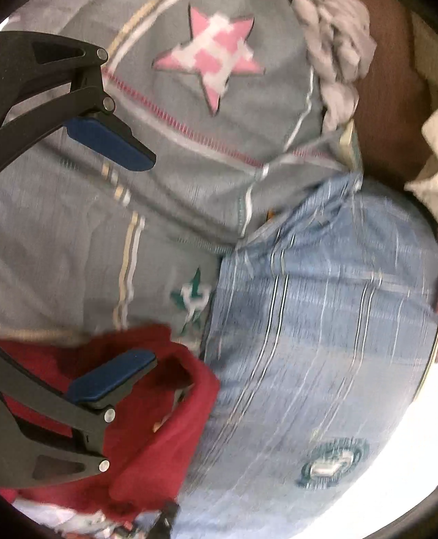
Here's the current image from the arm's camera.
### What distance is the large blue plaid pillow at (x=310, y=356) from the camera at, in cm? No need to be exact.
28 cm

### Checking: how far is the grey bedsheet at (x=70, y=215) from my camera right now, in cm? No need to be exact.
14 cm

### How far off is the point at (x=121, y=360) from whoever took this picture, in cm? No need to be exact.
9 cm

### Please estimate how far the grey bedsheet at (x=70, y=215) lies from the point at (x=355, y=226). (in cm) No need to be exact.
38 cm

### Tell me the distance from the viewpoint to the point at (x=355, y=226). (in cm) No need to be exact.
29 cm

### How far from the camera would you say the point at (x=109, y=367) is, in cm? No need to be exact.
8 cm

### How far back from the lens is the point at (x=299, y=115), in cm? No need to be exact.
18 cm

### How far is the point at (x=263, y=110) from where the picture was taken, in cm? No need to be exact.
16 cm

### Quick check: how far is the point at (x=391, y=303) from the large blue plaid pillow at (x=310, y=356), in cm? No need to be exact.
17 cm

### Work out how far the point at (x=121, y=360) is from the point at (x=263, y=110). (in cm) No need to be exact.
23 cm

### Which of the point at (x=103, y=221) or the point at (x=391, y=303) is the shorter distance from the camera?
the point at (x=103, y=221)

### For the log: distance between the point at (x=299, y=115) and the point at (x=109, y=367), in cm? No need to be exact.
29 cm

